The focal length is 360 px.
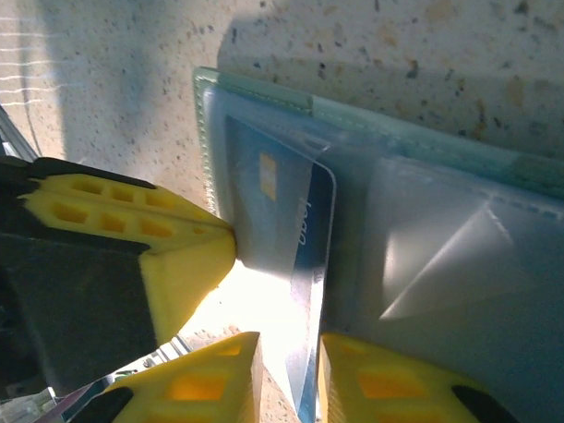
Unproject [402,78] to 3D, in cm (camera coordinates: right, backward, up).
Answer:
(2.6, -7.6, 2.8)

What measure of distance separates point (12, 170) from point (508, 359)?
140 millimetres

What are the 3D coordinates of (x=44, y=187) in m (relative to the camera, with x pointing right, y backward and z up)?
(-0.072, -0.109, 0.007)

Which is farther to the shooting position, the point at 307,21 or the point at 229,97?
the point at 229,97

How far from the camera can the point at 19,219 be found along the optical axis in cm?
9.0

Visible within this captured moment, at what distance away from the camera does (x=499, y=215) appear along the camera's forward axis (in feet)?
0.204

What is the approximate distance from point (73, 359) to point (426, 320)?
0.097 metres

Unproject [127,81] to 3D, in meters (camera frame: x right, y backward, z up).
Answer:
(-0.073, -0.170, 0.061)

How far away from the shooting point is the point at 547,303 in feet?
0.199

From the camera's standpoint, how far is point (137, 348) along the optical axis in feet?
0.353

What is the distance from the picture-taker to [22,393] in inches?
4.25

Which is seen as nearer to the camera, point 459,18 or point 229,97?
point 459,18

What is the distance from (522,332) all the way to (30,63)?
35.4cm

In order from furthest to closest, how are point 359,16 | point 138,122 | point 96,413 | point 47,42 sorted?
point 47,42 > point 138,122 > point 359,16 > point 96,413

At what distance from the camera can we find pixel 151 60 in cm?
14.9

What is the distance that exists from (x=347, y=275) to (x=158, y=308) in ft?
0.180

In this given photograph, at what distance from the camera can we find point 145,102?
16.4cm

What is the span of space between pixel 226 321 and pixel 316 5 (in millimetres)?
142

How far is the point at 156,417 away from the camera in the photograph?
57mm

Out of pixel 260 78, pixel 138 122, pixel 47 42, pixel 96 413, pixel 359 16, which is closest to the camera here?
pixel 96 413

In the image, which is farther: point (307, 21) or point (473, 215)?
point (307, 21)

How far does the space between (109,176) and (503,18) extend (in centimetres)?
12.3

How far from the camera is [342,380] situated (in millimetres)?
65
